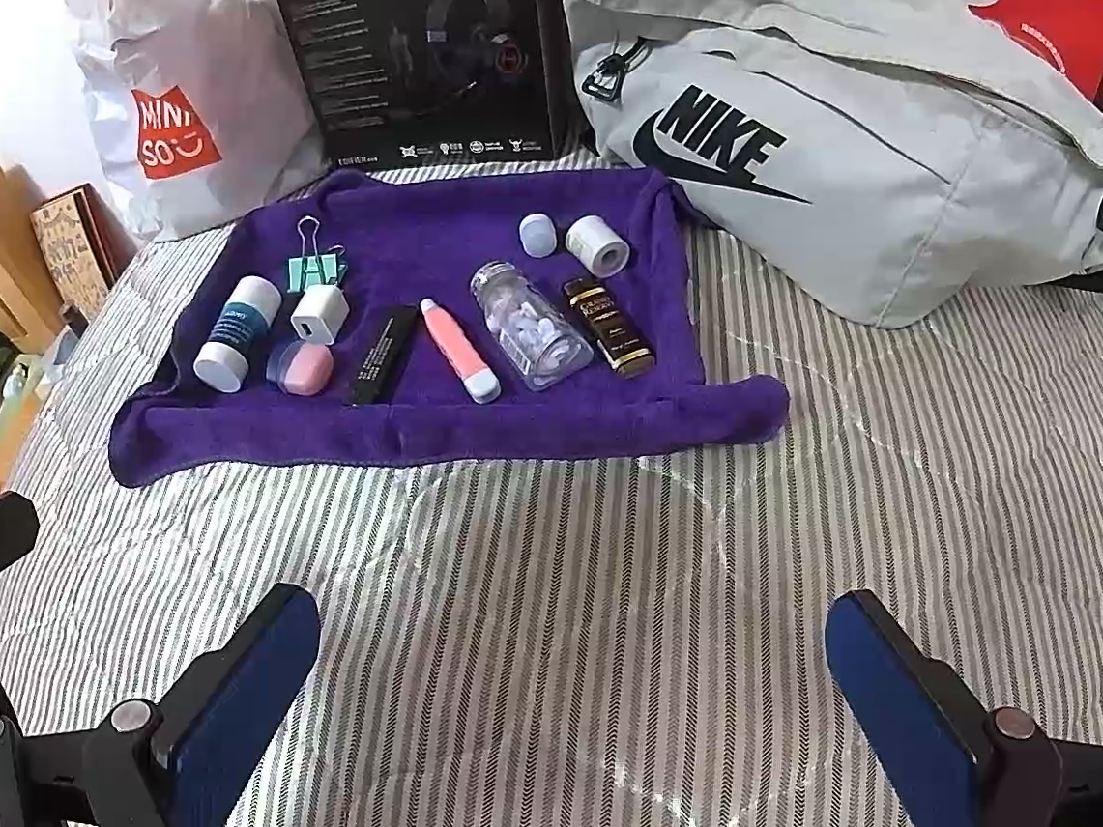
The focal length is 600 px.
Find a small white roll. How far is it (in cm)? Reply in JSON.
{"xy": [596, 244], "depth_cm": 35.0}
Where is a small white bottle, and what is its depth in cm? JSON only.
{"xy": [252, 305], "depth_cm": 34.6}
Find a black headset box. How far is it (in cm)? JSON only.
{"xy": [424, 22], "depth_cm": 36.7}
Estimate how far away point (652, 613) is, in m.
0.252
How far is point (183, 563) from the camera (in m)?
0.281
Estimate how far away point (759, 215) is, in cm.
33.8
